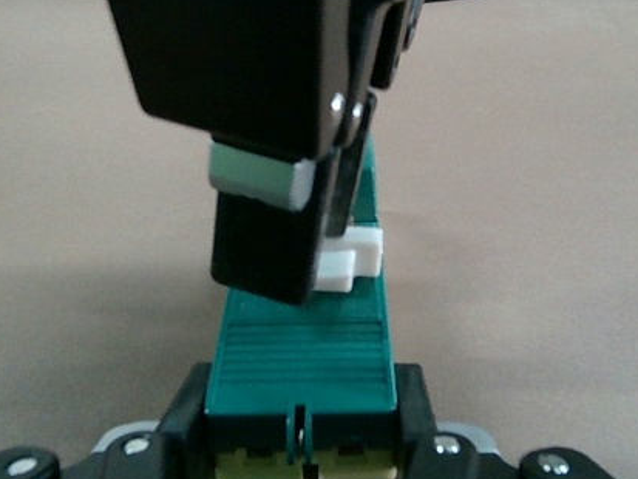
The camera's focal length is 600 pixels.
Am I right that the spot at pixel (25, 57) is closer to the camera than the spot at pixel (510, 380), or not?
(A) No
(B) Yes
A
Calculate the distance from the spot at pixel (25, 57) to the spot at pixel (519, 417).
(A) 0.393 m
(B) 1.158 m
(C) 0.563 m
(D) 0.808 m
A
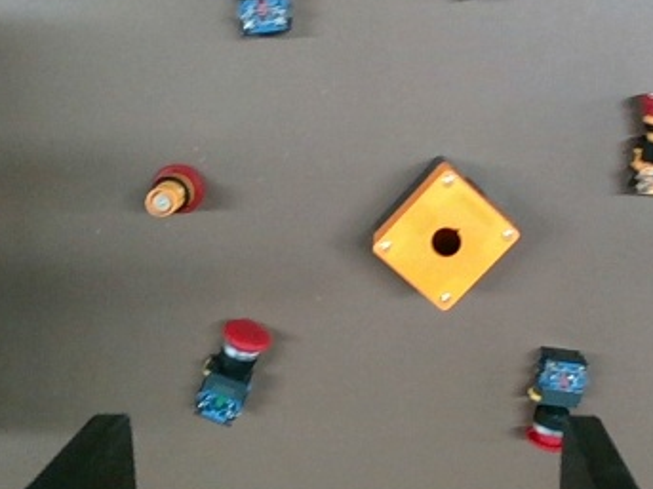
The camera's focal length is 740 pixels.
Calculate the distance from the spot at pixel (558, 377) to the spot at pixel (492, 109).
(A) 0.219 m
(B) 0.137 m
A
